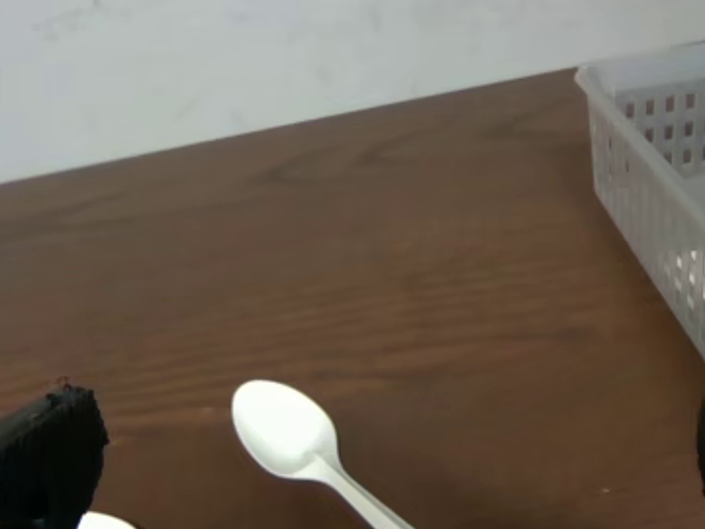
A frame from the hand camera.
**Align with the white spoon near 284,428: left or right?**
left

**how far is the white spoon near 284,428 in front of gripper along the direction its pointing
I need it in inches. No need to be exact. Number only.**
6

